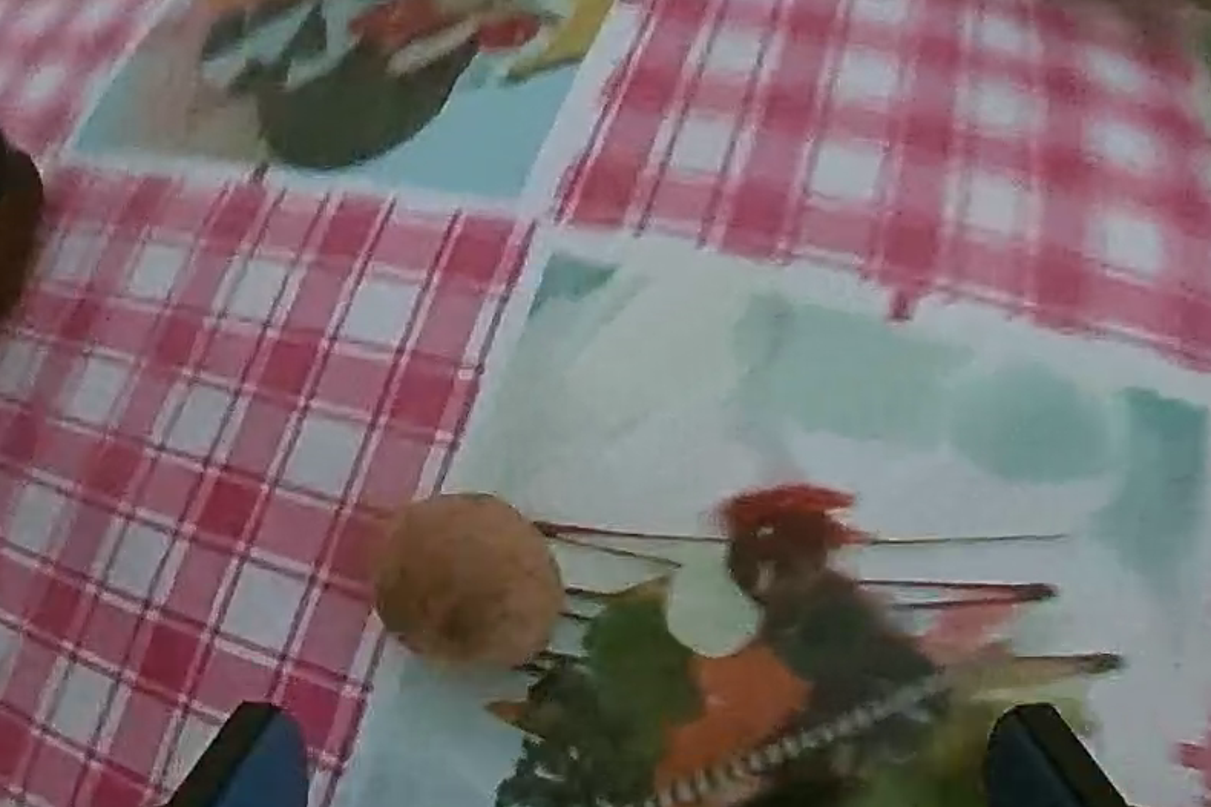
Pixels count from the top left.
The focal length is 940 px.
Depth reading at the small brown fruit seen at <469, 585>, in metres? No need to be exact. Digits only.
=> 0.12
